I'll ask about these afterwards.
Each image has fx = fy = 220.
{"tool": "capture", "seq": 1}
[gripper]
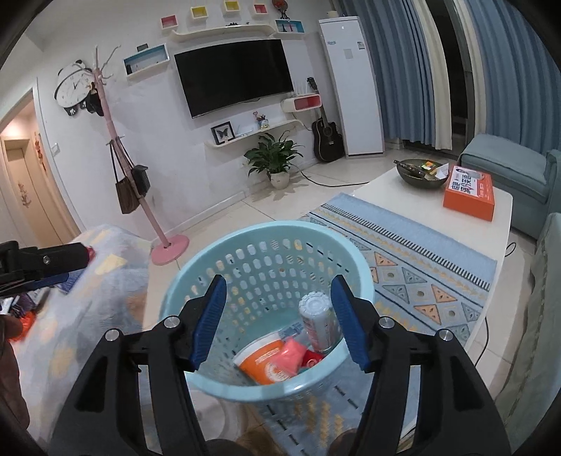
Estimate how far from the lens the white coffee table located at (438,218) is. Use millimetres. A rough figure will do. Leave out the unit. 596
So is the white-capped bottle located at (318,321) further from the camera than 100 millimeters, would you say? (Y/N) Y
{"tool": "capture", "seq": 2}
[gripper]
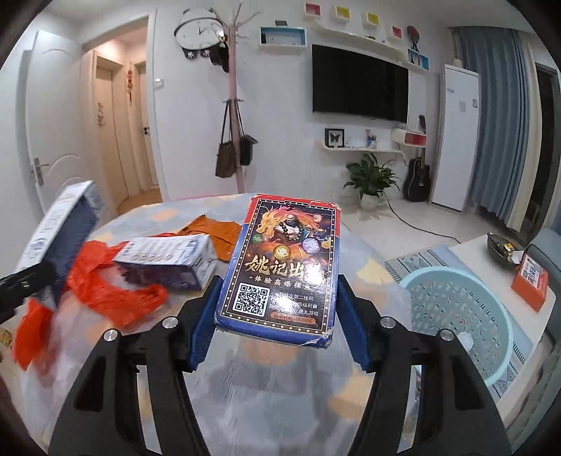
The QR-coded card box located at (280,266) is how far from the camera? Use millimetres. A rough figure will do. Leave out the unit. 115
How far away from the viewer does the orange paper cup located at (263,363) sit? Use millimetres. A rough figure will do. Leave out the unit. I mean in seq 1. 312
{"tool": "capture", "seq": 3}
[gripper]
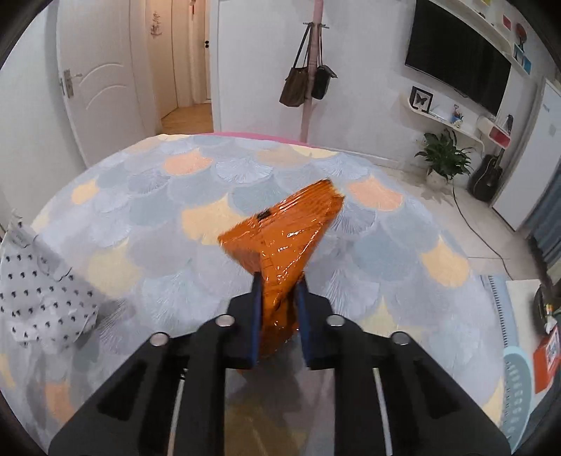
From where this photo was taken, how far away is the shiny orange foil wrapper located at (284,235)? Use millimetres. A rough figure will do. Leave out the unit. 121
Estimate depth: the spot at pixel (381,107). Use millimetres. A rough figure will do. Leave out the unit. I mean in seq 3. 1264
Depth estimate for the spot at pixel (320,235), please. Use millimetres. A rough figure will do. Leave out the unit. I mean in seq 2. 126
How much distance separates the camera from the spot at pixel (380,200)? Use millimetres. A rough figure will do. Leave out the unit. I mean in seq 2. 2091
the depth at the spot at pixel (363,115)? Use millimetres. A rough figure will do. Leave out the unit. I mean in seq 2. 1640
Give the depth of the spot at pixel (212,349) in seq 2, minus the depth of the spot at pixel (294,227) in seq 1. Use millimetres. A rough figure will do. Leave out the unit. -151
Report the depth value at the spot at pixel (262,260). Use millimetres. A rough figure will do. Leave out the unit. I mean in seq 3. 113
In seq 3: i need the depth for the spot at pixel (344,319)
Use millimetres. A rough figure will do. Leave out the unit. 77
